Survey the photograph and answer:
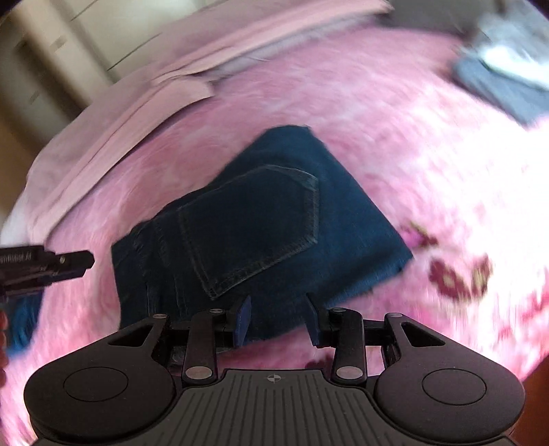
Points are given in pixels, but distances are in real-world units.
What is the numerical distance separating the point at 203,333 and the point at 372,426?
0.189 feet

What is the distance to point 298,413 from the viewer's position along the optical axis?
0.044m

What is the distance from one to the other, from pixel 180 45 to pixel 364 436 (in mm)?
840

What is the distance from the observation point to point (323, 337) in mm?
91

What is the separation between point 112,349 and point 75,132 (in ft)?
2.955

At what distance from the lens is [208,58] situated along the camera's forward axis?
525 millimetres

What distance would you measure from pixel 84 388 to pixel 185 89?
2.217 feet

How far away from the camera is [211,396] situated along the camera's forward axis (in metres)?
0.049

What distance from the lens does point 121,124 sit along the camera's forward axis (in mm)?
538

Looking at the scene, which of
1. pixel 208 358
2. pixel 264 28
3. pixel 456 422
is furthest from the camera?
pixel 264 28

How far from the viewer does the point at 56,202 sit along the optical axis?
1.756 ft

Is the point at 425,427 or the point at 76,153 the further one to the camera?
the point at 76,153

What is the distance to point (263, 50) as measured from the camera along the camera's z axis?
1.736 ft

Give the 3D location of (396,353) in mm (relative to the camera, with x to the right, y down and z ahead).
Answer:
(37, 34, 66)

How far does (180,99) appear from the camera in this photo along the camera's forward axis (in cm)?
54.7

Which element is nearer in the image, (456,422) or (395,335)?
(456,422)

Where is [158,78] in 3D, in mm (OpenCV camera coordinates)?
(-319, -436, 545)
